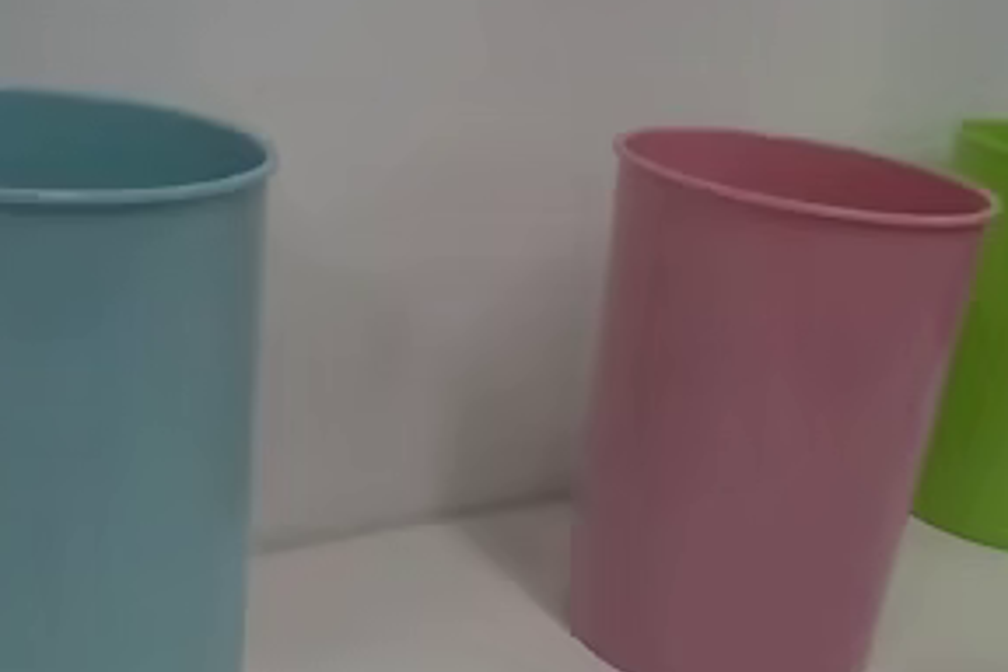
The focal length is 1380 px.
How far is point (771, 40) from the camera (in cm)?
68.3
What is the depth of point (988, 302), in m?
0.71
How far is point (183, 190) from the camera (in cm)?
37.7
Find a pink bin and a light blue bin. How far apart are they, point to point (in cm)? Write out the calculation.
Pink bin: pixel (771, 418), depth ≈ 51.0 cm
Light blue bin: pixel (19, 453), depth ≈ 38.9 cm
Gap in the image plane ≈ 22.7 cm
Depth gap = 51.0 - 38.9 = 12.1 cm
Distance = sqrt(gap in the image plane^2 + depth gap^2) = sqrt(22.7^2 + 12.1^2) = 25.7 cm
